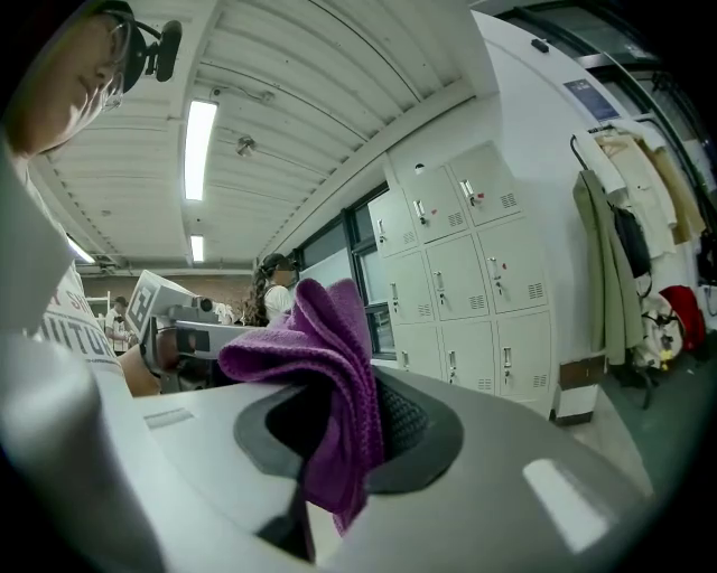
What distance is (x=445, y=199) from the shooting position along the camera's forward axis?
0.851m

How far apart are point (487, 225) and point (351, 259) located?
1820 millimetres

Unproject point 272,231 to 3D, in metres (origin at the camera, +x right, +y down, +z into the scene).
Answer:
(-1.713, -1.086, 3.227)

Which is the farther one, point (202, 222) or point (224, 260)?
point (224, 260)

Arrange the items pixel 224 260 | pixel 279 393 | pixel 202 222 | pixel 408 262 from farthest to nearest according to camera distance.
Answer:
pixel 224 260, pixel 202 222, pixel 408 262, pixel 279 393

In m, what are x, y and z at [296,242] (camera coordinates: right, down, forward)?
(-1.233, -0.859, 3.372)

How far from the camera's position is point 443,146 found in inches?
47.65

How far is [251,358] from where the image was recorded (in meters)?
0.075

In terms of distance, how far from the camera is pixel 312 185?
2.229 m

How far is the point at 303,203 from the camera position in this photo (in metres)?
2.594

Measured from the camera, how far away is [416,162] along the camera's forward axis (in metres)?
1.413

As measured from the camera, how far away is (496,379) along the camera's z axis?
0.669 m

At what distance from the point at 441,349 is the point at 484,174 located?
101.6cm

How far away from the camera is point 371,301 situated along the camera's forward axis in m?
2.385

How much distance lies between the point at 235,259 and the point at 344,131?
4216 millimetres

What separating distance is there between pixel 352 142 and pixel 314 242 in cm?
201.0

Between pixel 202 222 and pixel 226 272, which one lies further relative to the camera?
pixel 226 272

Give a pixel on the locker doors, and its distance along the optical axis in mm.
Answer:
(471,281), 785 mm
